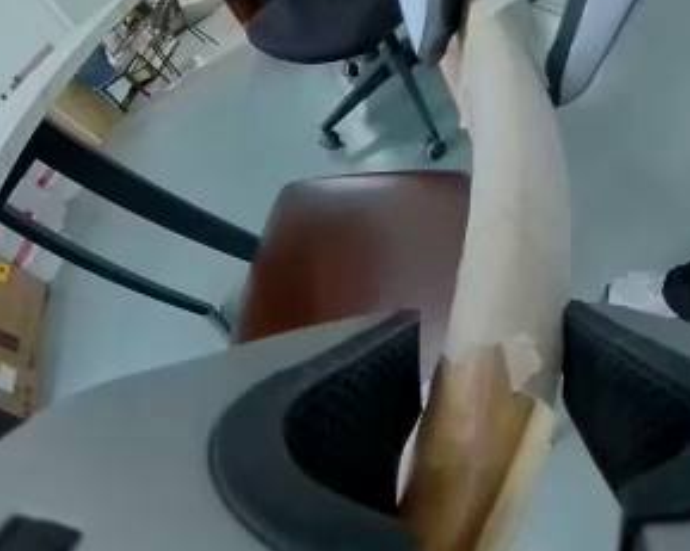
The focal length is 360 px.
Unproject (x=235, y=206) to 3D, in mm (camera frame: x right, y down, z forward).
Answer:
(-418, -241, 1421)

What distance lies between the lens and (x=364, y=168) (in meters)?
1.126

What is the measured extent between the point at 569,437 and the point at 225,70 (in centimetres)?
237.6

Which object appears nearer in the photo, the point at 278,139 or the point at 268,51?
the point at 268,51

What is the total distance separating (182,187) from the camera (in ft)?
5.576

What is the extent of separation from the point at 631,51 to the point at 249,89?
1.759m

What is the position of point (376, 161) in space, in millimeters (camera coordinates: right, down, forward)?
(85, -351, 1108)

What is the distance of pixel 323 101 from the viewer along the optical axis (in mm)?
1368

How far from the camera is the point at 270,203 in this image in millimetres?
1308

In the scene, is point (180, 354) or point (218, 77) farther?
point (218, 77)

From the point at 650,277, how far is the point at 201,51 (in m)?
3.574

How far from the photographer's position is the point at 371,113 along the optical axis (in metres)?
1.195

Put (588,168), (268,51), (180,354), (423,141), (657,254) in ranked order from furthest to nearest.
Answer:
(180,354) > (423,141) > (268,51) > (588,168) > (657,254)

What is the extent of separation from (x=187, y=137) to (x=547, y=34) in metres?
1.834

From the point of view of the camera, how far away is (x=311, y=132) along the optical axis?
4.371ft

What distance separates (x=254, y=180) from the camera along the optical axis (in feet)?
4.649

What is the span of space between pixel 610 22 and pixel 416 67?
4.200ft

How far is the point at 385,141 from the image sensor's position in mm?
1109

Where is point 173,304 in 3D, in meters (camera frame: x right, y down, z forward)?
(-0.469, 0.095, 1.065)

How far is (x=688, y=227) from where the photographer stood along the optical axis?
1.863ft

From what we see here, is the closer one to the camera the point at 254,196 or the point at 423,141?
the point at 423,141

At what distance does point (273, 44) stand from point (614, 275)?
101.5cm

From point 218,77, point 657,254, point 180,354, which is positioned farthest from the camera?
point 218,77
